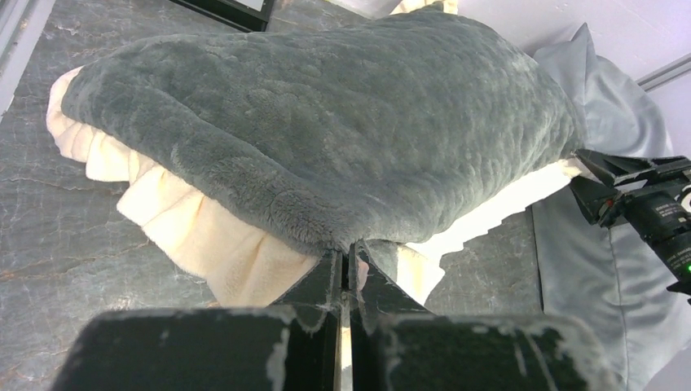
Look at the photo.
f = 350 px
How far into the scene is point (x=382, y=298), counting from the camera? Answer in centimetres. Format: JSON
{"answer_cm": 8.1}
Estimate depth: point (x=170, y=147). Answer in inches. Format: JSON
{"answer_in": 7.7}
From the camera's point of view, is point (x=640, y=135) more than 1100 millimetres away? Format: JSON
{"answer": false}
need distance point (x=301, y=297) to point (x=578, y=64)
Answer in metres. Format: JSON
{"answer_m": 0.788}
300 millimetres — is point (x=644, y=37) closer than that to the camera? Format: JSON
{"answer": false}
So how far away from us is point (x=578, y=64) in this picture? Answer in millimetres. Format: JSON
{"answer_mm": 668}
